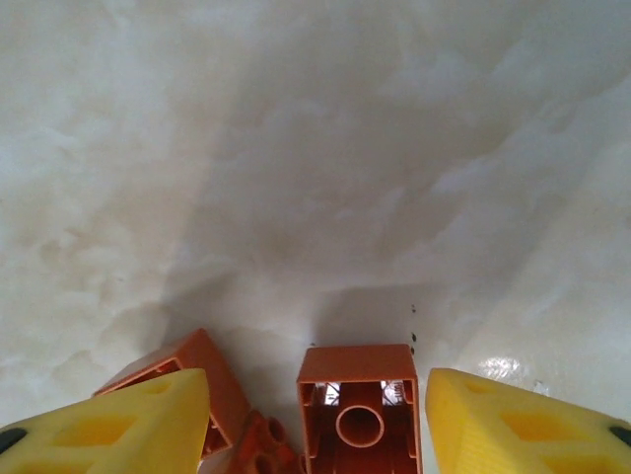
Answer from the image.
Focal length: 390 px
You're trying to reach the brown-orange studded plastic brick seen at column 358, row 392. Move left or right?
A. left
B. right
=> B
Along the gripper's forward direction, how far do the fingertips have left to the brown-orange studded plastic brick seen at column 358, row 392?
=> 0.9 centimetres
